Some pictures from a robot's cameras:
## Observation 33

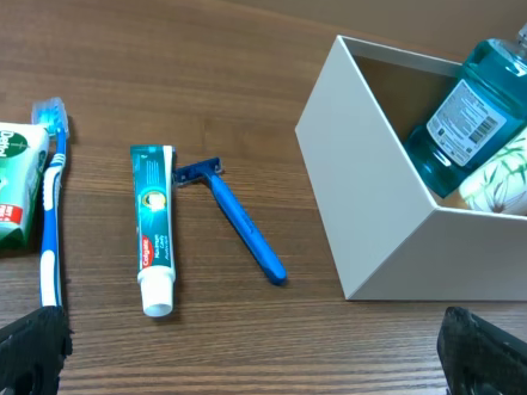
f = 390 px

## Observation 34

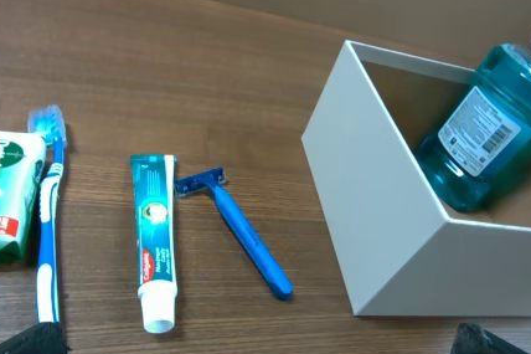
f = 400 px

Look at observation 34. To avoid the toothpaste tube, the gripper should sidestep right.
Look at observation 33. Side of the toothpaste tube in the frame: left.
